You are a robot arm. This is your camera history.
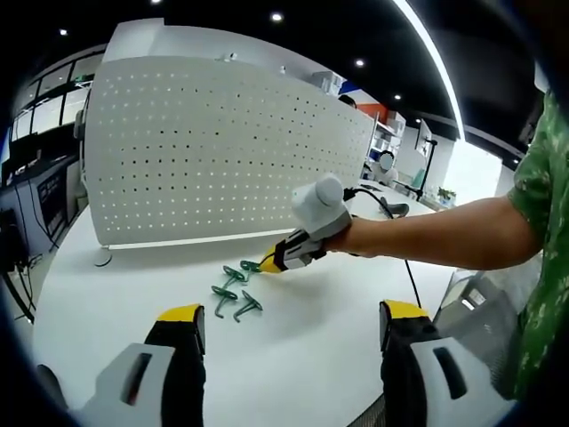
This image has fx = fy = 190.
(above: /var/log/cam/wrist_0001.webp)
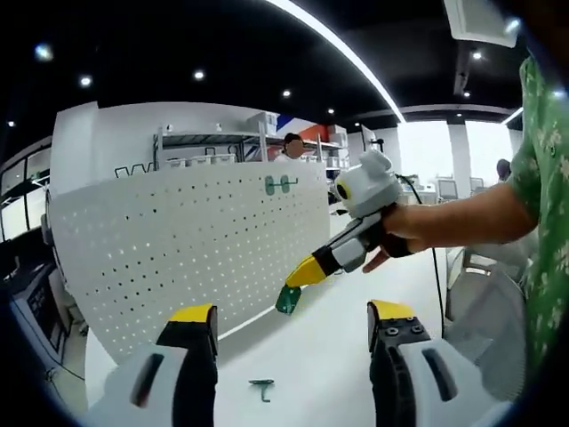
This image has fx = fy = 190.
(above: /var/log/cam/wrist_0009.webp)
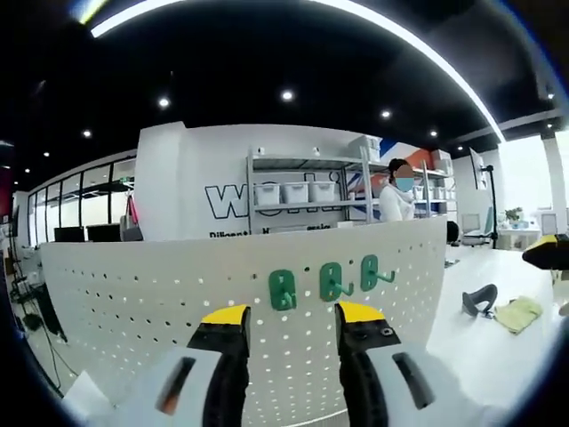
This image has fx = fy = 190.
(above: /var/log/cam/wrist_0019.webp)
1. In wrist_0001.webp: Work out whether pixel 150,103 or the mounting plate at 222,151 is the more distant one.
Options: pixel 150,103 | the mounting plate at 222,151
the mounting plate at 222,151
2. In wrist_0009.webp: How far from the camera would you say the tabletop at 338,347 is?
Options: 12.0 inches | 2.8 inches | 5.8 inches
12.0 inches
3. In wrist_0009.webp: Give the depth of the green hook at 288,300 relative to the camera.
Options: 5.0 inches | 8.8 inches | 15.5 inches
8.8 inches
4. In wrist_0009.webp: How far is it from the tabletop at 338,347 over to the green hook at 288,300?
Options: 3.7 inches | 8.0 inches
8.0 inches
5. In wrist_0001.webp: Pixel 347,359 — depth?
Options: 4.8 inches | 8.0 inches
8.0 inches
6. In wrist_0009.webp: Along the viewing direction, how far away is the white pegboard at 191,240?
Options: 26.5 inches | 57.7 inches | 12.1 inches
12.1 inches
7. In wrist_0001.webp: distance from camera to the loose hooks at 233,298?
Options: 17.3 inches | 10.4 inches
10.4 inches
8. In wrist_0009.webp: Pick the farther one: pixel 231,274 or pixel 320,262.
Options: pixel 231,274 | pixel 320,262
pixel 231,274
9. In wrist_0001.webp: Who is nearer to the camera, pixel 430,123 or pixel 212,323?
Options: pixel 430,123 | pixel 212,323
pixel 212,323
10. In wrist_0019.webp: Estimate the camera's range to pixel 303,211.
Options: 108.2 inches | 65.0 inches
108.2 inches
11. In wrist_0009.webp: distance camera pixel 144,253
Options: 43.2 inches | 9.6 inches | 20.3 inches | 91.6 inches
9.6 inches
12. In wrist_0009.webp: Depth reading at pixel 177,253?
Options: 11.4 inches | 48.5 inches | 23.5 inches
11.4 inches
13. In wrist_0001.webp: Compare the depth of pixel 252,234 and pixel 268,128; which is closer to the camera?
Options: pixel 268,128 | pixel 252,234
pixel 268,128
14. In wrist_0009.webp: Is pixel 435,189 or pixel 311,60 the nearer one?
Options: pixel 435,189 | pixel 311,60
pixel 311,60
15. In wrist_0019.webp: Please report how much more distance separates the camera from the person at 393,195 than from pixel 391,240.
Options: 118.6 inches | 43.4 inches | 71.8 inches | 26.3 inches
43.4 inches
